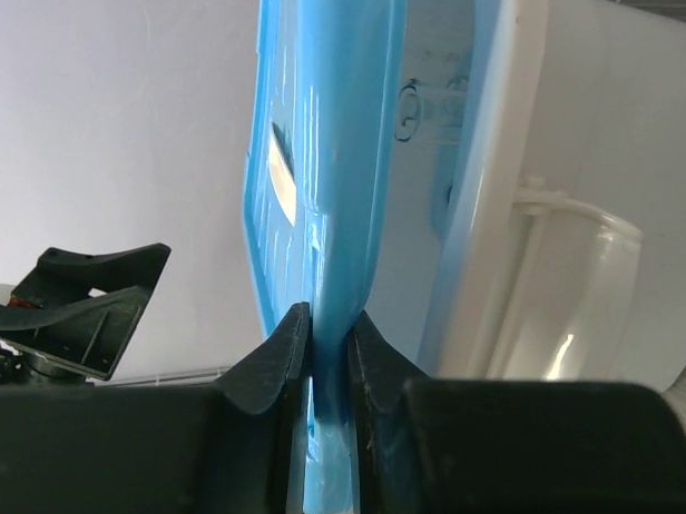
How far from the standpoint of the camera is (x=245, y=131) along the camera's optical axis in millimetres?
750

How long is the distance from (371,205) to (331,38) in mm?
35

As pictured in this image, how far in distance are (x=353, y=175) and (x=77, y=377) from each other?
1.206ft

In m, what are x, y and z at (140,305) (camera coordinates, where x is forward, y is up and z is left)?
(0.335, -0.038, 0.157)

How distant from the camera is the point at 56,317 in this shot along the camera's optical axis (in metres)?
0.331

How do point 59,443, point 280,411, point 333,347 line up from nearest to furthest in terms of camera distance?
point 59,443 < point 280,411 < point 333,347

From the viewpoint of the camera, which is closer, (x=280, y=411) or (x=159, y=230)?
(x=280, y=411)

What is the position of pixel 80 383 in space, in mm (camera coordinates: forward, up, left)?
(362, -107, 222)

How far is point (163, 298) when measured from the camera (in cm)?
84.6

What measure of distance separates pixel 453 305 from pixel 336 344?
3.1cm

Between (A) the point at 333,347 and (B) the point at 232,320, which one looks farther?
(B) the point at 232,320

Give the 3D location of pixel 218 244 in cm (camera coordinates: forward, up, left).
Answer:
(83.6, 2.5, 23.8)

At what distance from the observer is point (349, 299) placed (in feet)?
0.356

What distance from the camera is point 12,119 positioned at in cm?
62.9

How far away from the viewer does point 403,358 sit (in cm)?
9.4

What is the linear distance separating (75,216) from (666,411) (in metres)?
0.839

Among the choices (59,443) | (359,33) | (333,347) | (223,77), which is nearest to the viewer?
(59,443)

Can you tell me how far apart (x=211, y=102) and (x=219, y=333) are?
472 mm

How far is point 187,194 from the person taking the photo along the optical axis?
0.771 meters

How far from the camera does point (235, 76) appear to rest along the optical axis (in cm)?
70.2

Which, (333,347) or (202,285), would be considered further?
(202,285)

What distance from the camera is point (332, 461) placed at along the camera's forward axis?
122 mm
